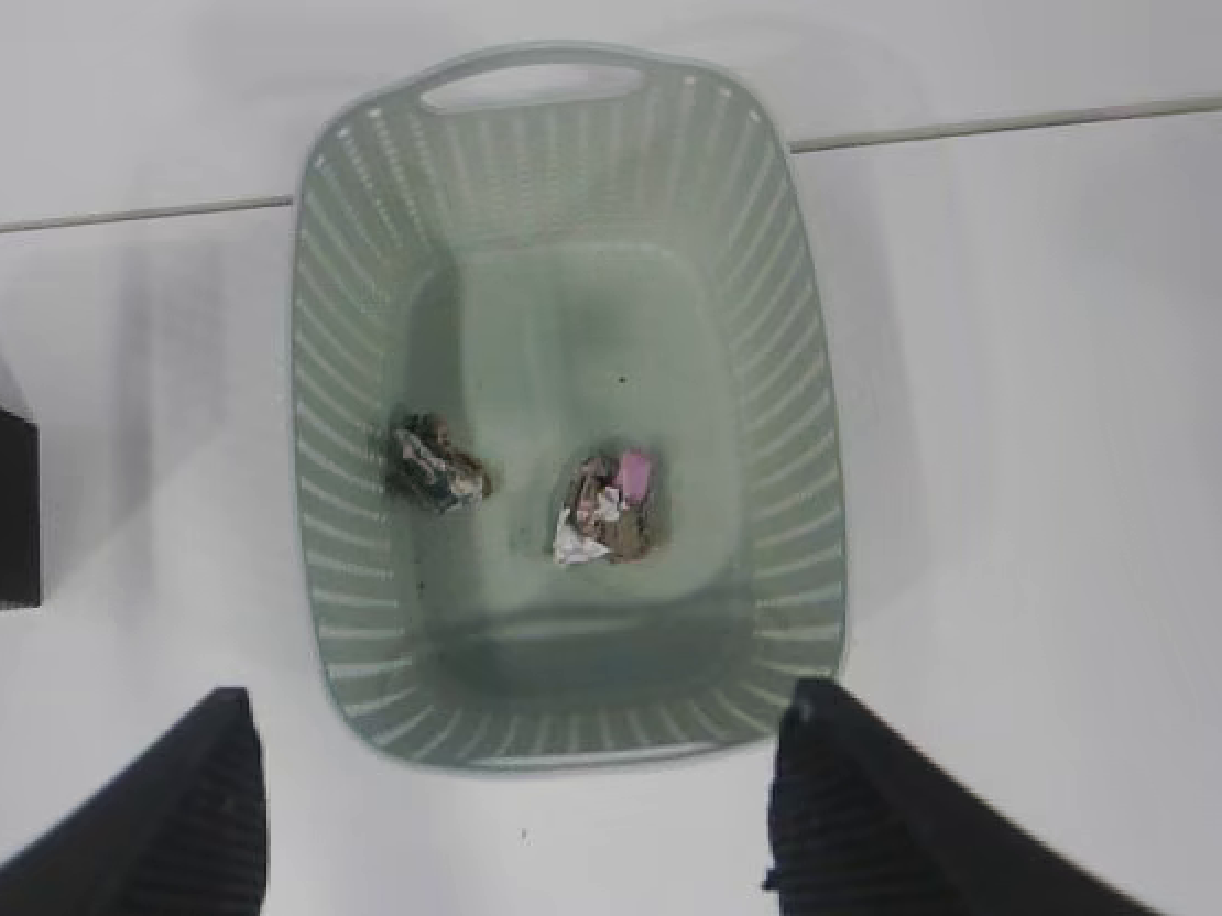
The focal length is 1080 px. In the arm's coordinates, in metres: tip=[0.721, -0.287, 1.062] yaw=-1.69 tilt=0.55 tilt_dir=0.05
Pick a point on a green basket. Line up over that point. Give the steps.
Green basket: pixel (553, 254)
Spot straight below the gripper: (570, 642)
Offset right in the image ≈ -0.004 m
Offset up in the image ≈ 0.146 m
Image right, in the arm's axes = (cos(yaw), sin(yaw)) = (cos(-1.69), sin(-1.69)) = (-0.119, -0.993)
Image up, in the arm's axes = (-sin(yaw), cos(yaw)) = (0.993, -0.119)
Move = offset right × image right + offset up × image up = -0.004 × (-0.119, -0.993) + 0.146 × (0.993, -0.119) = (0.145, -0.013) m
New position = tip + move = (0.721, -0.287) + (0.145, -0.013) = (0.866, -0.300) m
Length of the move = √(0.145² + (-0.013)²) = 0.146 m
Lined up before the move (within 0.02 m)? 0.146 ≥ 0.02, so no
